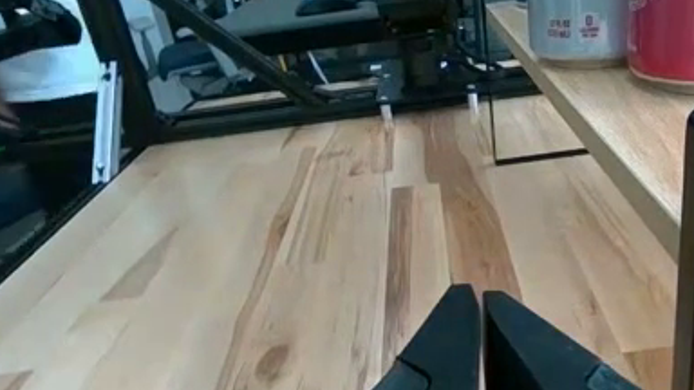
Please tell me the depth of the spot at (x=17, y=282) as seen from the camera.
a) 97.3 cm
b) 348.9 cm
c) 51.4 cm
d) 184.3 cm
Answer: c
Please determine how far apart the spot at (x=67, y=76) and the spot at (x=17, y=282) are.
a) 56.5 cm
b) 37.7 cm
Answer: b
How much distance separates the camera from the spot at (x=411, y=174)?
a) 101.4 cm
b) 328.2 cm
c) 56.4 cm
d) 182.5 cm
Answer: c
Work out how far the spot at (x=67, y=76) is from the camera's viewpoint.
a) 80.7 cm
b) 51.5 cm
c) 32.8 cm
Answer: a
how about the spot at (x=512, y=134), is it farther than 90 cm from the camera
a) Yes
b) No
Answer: b
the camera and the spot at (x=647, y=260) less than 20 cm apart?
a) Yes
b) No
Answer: b
